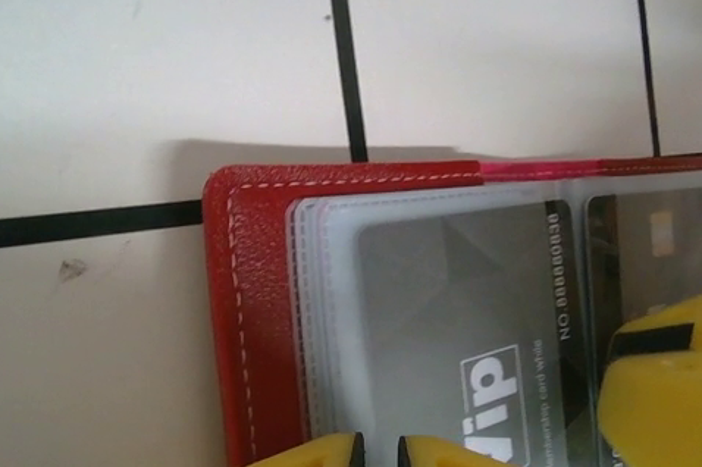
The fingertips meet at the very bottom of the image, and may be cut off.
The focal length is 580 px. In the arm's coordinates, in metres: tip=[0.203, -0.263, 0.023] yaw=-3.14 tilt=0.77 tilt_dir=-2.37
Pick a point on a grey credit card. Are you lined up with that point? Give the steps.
Grey credit card: at (472, 323)
Spot straight below the gripper: (365, 454)
Error right in the picture ≈ 0.023 m
Error up in the picture ≈ 0.021 m
Picture right, in the arm's axes = (cos(yaw), sin(yaw)) = (cos(-3.14), sin(-3.14)) = (-1.000, -0.002)
Picture up, in the arm's axes = (-sin(yaw), cos(yaw)) = (0.002, -1.000)
Move = error right · picture right + error up · picture up = 0.023 · (-1.000, -0.002) + 0.021 · (0.002, -1.000) = (-0.023, -0.021) m
New position = tip + move = (0.203, -0.263) + (-0.023, -0.021) = (0.180, -0.284) m
Distance to move = √((-0.023)² + (-0.021)²) = 0.031 m
Lined up (within 0.02 m)? 0.031 ≥ 0.02, so no
